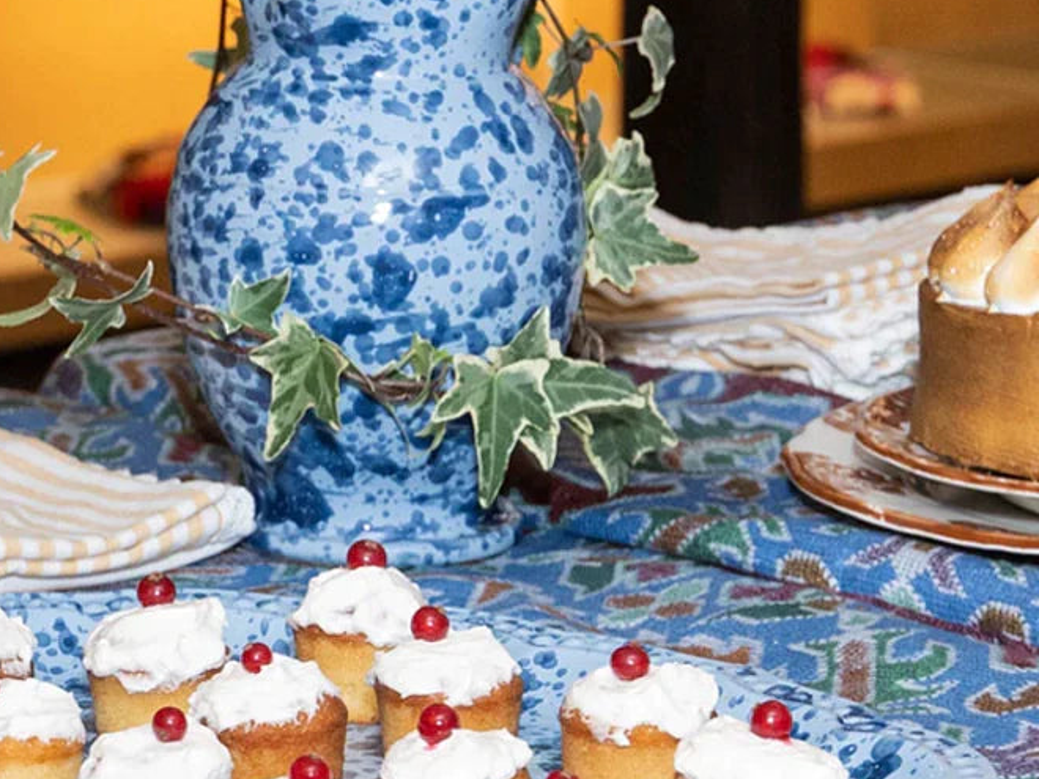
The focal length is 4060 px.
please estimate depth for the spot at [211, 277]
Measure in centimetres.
157.7 cm
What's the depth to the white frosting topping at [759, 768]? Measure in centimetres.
121.1 cm
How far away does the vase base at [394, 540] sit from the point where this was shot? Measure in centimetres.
160.6 cm
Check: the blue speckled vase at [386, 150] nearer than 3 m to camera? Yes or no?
Yes
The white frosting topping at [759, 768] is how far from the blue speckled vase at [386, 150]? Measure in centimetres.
40.7 cm
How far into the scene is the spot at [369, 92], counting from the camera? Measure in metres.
1.555 m
